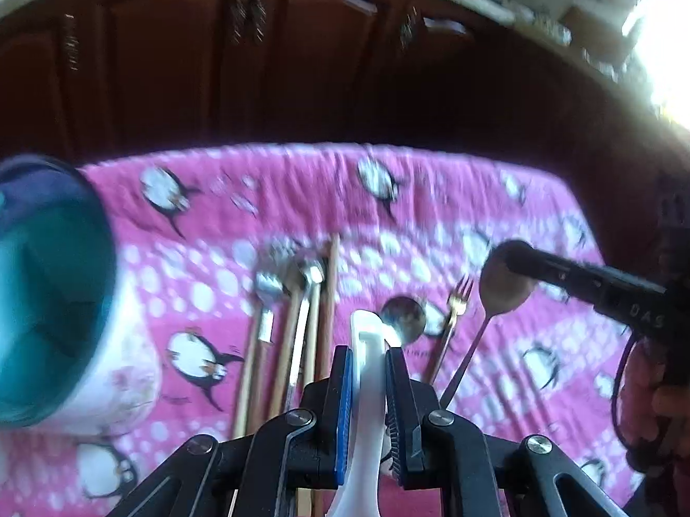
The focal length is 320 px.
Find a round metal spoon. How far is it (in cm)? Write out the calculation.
Location: (403, 315)
Endpoints: (397, 295), (410, 344)
Span in pixels = sqrt((410 - 397)^2 + (344 - 295)^2) = 51 px
Actual span: about 4.3 cm
Distance = focal length * actual span / span in pixels = 320 * 4.3 / 51 = 27.0 cm
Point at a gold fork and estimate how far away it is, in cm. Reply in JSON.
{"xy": [459, 296], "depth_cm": 29.5}
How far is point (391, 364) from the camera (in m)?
0.11
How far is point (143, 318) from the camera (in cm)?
19.6
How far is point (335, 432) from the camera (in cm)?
7.5
